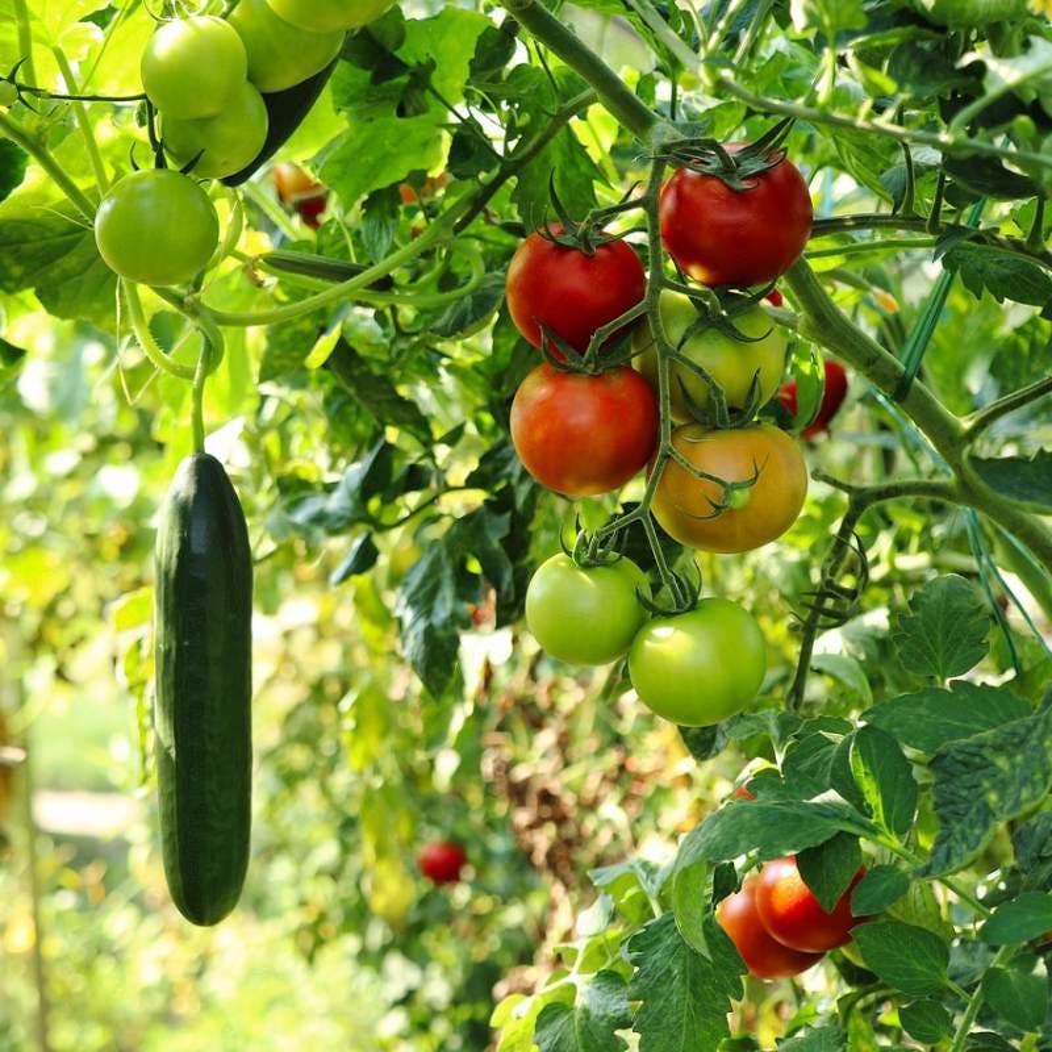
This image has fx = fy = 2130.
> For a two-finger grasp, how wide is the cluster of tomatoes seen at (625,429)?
Around 12.4 cm
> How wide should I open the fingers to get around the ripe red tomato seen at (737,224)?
Around 6.3 cm
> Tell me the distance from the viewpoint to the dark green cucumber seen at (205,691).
Around 92.9 cm
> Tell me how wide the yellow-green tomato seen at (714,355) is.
Around 6.6 cm
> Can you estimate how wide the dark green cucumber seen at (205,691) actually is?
Around 4.0 cm
